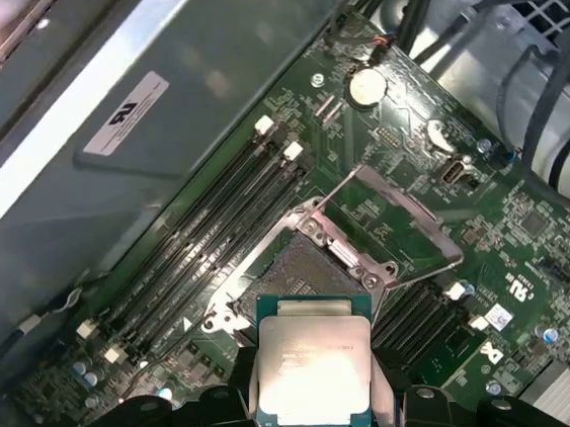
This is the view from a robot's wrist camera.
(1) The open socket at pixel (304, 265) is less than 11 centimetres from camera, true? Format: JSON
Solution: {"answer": false}
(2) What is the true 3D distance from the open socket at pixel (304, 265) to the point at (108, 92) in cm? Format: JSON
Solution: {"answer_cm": 16.3}
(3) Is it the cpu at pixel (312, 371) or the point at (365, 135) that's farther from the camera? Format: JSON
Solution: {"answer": "point at (365, 135)"}
